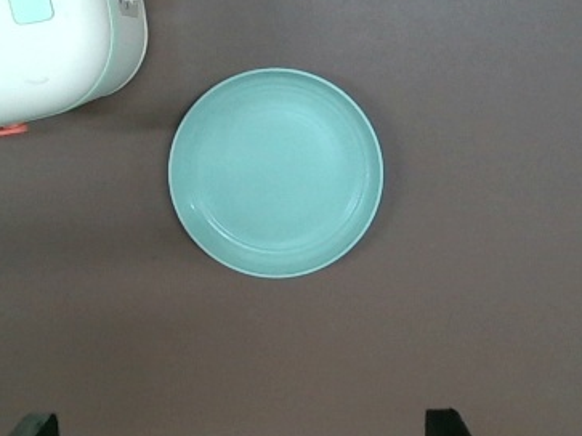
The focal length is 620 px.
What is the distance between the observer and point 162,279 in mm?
625

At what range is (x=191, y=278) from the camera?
624 millimetres

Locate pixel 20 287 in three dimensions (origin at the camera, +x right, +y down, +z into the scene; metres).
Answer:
(-0.277, 0.071, 0.630)

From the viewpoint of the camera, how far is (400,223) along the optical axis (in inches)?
23.88

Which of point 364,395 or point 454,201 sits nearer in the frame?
point 454,201

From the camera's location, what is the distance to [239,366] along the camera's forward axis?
64.9 centimetres

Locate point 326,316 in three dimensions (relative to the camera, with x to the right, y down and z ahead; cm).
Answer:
(3.6, 10.0, 63.3)

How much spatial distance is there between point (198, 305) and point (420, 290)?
0.739 ft

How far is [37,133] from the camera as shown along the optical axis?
0.59m

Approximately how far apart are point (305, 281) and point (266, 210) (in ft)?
0.28

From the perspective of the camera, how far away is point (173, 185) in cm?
57.8

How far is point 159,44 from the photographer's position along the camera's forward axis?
0.56 m

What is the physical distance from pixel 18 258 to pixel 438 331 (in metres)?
0.43

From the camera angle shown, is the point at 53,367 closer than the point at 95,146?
No

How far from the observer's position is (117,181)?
599 millimetres

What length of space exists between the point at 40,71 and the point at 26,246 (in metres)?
0.28

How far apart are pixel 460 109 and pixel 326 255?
0.19 meters

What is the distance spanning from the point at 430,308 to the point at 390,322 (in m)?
0.04

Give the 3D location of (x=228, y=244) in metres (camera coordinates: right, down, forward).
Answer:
(-0.061, 0.025, 0.601)

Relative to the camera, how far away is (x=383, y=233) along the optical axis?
609 millimetres

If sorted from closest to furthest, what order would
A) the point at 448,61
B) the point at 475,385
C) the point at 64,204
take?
the point at 448,61 < the point at 64,204 < the point at 475,385

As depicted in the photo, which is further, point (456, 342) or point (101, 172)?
point (456, 342)

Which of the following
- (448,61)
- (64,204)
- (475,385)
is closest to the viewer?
(448,61)
